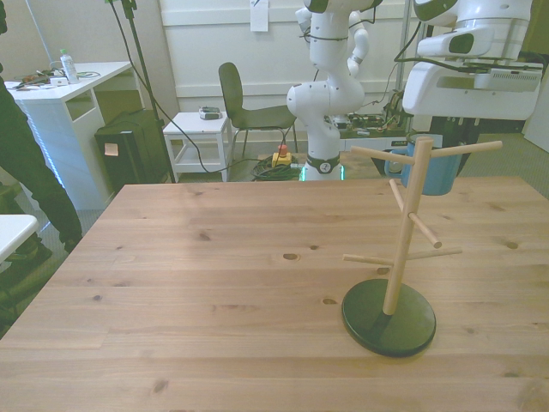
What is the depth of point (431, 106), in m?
0.48
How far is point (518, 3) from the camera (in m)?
0.42
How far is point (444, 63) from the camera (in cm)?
45.3
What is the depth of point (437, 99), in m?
0.48
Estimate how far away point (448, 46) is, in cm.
44.1
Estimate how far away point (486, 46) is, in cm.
44.0
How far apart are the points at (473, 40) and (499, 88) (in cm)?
9.2
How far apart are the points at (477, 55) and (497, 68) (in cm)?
3.9
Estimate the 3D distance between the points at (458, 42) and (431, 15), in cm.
11.0
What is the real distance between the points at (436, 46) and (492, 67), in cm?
8.5
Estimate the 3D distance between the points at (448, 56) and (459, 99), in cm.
6.6
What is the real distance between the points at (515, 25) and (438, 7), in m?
0.11
